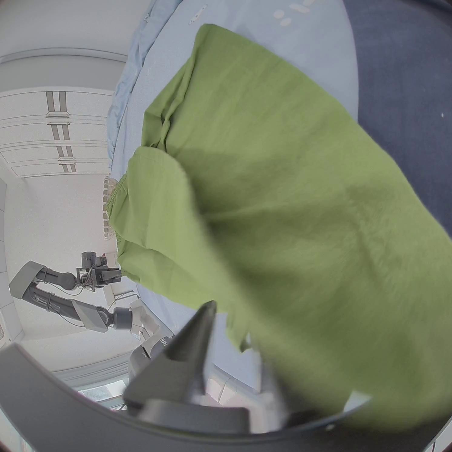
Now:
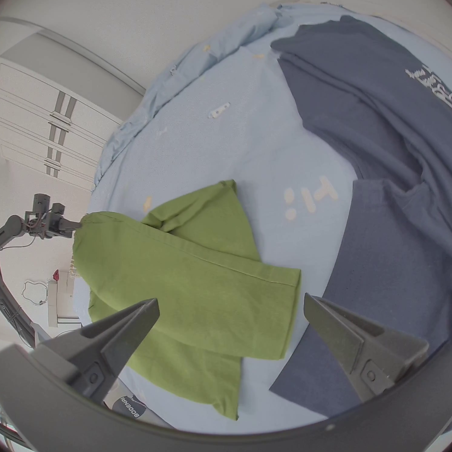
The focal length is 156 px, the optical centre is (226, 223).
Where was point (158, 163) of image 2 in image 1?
[154, 87]
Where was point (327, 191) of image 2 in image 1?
out of view
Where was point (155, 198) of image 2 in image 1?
hidden
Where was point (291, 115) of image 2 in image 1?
out of view
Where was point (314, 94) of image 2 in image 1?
out of view
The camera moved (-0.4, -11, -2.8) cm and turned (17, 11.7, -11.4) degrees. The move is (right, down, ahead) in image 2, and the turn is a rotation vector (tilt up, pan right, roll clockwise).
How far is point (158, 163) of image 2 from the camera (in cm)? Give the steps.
Same point in image 1: (154, 87)
Lens distortion: too large to triangulate
Depth ≈ 33.9 cm
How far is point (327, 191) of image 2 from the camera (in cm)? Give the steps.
Same point in image 1: out of view, so can't triangulate
Depth ≈ 12.4 cm
